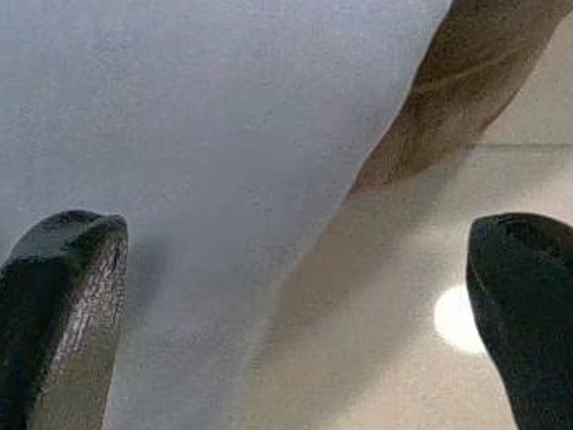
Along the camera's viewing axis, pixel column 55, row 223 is 3.6 inches out.
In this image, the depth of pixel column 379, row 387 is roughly 20.6 inches.
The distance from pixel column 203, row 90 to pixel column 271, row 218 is 2.4 inches.
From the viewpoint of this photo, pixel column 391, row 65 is 10.9 inches away.
